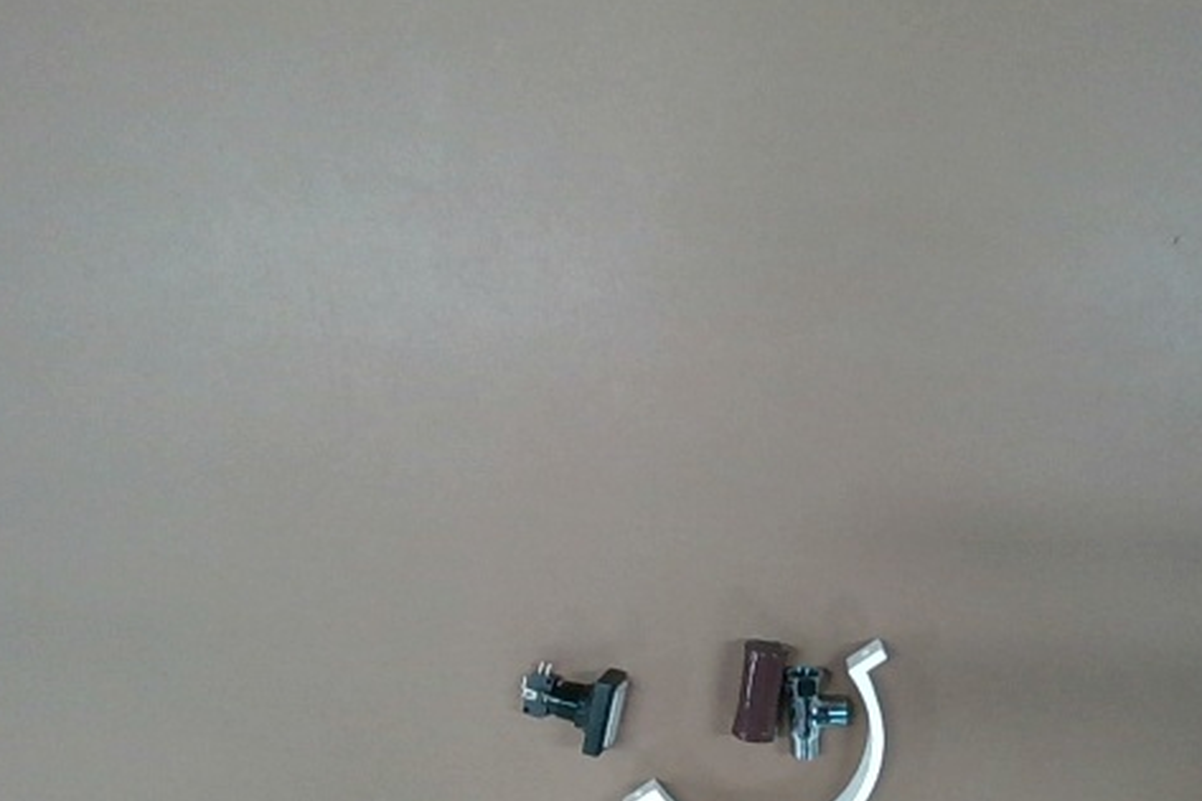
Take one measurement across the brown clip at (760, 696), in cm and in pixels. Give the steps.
True size ≈ 6.3 cm
Edges: (754, 740), (768, 642)
Apparent size = sqrt((768 - 754)^2 + (740 - 642)^2) = 99 px
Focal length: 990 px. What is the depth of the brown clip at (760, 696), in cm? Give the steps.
Distance = focal length * true size / apparent size = 990 * 6.3 / 99 = 63.0 cm
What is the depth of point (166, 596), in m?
0.640
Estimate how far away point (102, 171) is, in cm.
59.1
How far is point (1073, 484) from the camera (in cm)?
62.1
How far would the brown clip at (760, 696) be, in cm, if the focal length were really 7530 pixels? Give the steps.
Distance = focal length * true size / apparent size = 7530 * 6.3 / 99 = 479.2 cm
